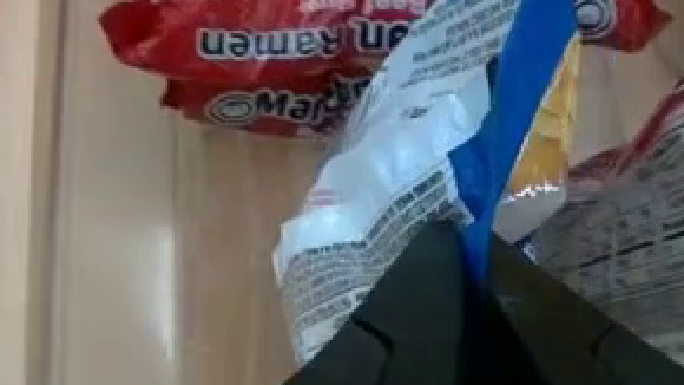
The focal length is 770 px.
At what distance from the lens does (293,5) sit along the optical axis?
18.8cm

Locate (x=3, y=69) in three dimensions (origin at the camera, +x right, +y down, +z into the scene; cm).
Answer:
(-11.5, -4.2, 26.6)

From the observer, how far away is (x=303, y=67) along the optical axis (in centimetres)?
19.6

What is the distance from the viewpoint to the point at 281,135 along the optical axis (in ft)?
0.836

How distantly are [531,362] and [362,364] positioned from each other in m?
0.015

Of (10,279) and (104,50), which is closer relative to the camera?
(10,279)

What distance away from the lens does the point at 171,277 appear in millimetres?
245

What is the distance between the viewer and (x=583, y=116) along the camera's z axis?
0.255 m

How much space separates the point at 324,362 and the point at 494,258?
3.0 centimetres

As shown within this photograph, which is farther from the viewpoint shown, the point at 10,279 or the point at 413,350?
the point at 10,279

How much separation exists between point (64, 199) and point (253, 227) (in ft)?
0.203

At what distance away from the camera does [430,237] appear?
0.098m

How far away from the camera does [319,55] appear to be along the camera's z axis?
7.62 inches

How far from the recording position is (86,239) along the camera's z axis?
249 millimetres

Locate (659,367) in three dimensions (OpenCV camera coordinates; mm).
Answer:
(27, 15, 65)

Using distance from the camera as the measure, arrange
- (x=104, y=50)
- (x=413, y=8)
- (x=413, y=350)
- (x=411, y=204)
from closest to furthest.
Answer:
(x=413, y=350) < (x=411, y=204) < (x=413, y=8) < (x=104, y=50)

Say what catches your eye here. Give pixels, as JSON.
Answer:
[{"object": "blue-and-white food packet", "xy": [425, 147]}]

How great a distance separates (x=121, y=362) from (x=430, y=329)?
0.606 ft
